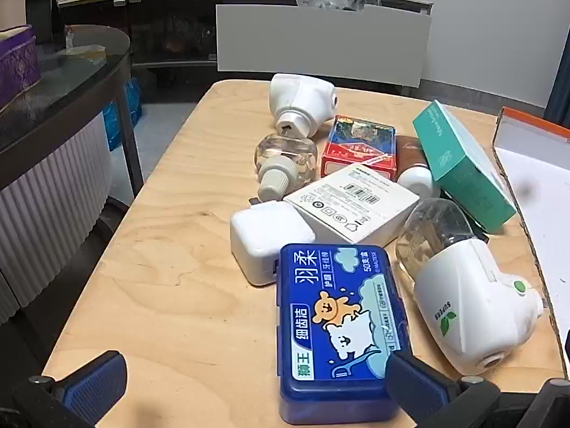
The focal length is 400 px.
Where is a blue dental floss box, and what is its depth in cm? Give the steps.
Position in the image: (341, 326)
Endpoints: (277, 334), (407, 333)
Apparent size = √((407 - 277)² + (334 - 333)²) = 130 px
True size ≈ 6.0 cm
Depth = focal length × true size / apparent size = 400 × 6.0 / 130 = 18.5 cm
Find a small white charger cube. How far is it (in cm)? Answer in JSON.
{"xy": [263, 228], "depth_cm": 23.4}
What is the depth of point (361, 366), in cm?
16.3
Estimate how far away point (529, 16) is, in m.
1.137
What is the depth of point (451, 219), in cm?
21.8
